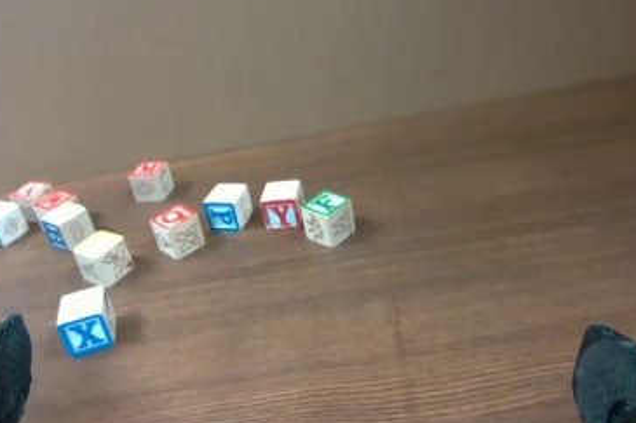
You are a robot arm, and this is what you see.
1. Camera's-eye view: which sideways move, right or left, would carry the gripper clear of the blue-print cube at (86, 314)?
right
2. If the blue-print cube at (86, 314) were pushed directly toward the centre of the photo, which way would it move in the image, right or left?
right
